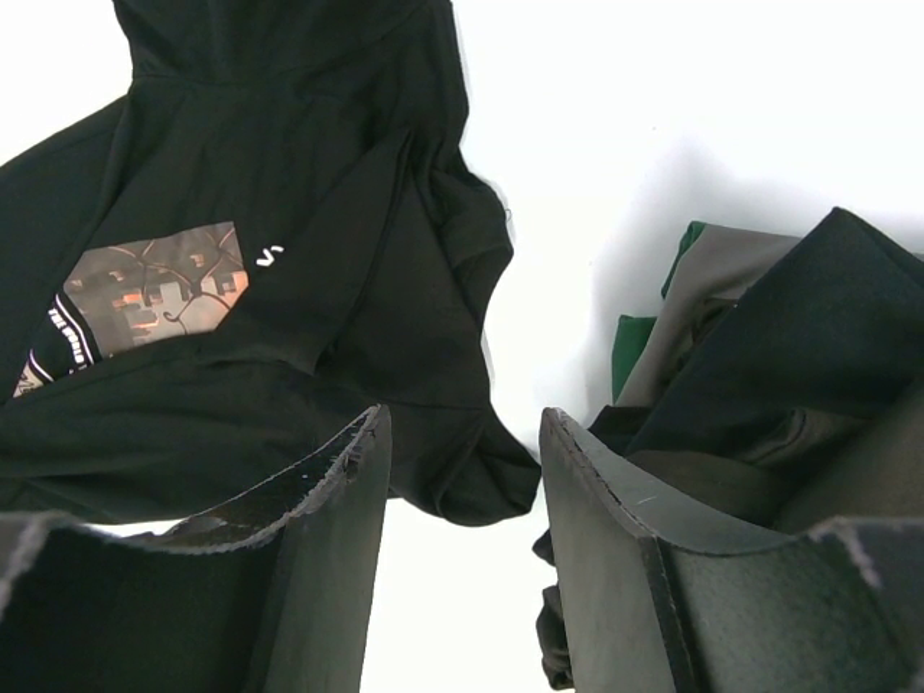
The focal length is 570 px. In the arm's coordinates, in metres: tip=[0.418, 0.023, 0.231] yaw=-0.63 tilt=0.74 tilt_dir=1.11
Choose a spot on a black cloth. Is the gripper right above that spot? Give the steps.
Black cloth: at (277, 150)
Spot straight below the gripper: (519, 320)
Gap right in the picture ≈ -0.149 m
Gap up in the picture ≈ 0.106 m
Picture right, in the arm's axes = (cos(yaw), sin(yaw)) = (cos(-0.63), sin(-0.63)) = (0.808, -0.589)
Picture up, in the arm's axes = (-sin(yaw), cos(yaw)) = (0.589, 0.808)
Move = gap right * picture right + gap up * picture up = -0.149 * (0.808, -0.589) + 0.106 * (0.589, 0.808) = (-0.058, 0.173) m
Target = tip + move = (0.418, 0.023) + (-0.058, 0.173) = (0.360, 0.196) m
Distance to move = sqrt((-0.058)^2 + 0.173^2) = 0.182 m
Lined up (within 0.02 m)? 0.182 >= 0.02, so no
